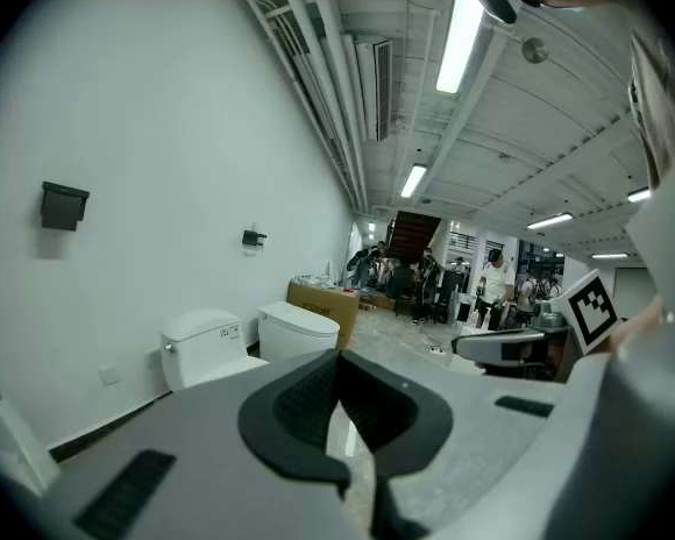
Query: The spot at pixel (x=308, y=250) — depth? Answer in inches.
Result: Estimated at 97.9 in.
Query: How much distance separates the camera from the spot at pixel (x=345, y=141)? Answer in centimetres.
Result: I'd say 200.6 cm.
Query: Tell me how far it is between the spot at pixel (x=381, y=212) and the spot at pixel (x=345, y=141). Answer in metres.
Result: It comes to 2.842 m.
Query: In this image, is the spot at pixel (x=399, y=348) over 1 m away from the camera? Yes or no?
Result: Yes.
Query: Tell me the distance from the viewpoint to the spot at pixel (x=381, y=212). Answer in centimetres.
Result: Somewhere near 462.0 cm.
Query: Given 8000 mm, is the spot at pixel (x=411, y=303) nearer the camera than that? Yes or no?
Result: Yes.
